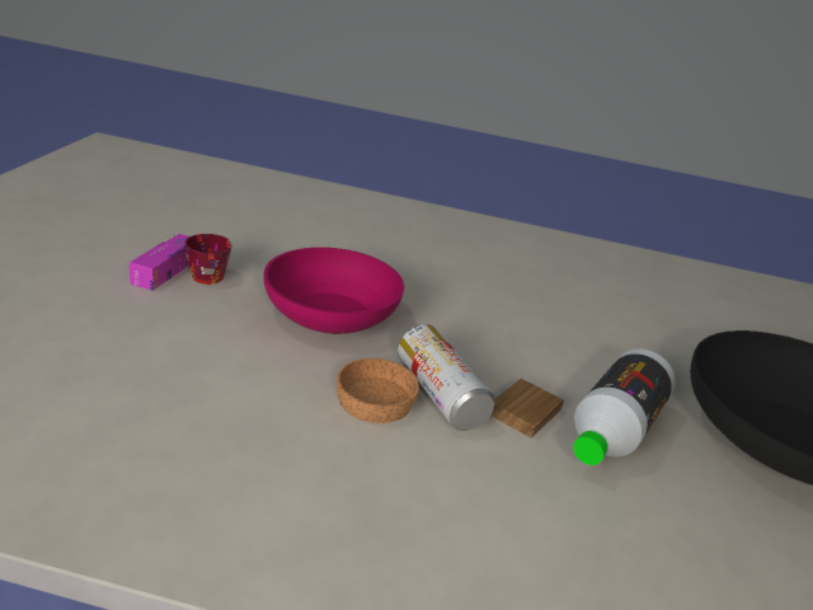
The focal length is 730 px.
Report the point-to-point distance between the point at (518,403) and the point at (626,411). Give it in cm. roughly 11.7 cm
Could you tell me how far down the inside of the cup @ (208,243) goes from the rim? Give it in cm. roughly 4.6 cm
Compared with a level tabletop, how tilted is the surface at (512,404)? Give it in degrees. roughly 0°
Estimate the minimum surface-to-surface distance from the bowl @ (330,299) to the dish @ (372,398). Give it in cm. roughly 5.4 cm
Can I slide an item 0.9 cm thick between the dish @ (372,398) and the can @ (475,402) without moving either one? no
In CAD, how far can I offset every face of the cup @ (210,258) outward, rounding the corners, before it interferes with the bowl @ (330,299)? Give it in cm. roughly 6.0 cm
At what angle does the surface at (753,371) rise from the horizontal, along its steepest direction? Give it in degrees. roughly 37°
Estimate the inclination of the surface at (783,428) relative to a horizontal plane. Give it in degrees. roughly 0°
